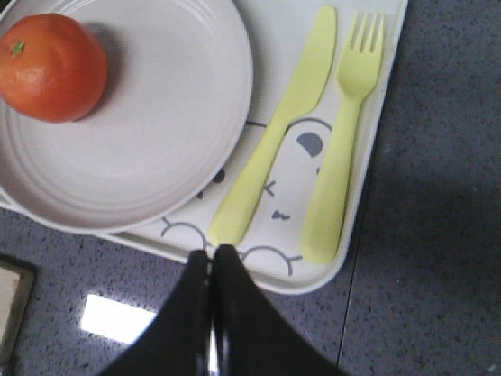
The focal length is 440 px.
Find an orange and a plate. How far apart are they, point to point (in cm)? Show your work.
Orange: at (49, 62), depth ≈ 26.6 cm
Plate: at (109, 170), depth ≈ 30.9 cm
Gap in the image plane ≈ 7.1 cm
Depth gap = 30.9 - 26.6 = 4.3 cm
Total distance = √(gap in the image plane² + depth gap²) = √(7.1² + 4.3²) = 8.3 cm
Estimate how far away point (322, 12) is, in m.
0.290
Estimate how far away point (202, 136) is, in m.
0.298
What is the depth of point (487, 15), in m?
0.275
